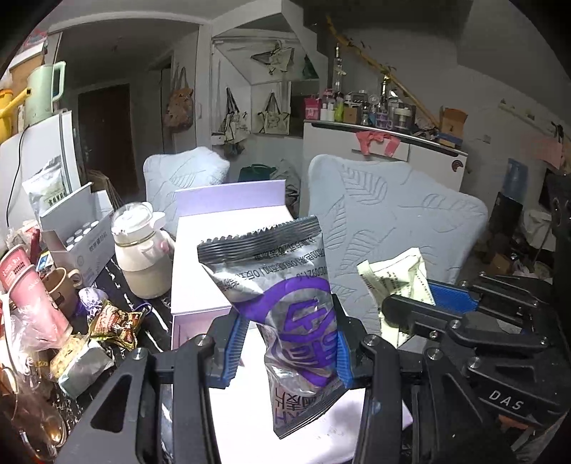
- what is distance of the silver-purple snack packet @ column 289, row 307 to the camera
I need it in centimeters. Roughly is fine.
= 8
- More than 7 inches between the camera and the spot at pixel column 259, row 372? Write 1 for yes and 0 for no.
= 1
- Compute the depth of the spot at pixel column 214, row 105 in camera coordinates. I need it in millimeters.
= 1546
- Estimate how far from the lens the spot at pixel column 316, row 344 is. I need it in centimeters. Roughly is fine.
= 8
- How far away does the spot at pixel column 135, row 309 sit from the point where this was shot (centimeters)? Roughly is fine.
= 31
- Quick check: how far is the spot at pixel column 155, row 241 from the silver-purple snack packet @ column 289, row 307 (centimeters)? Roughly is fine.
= 31
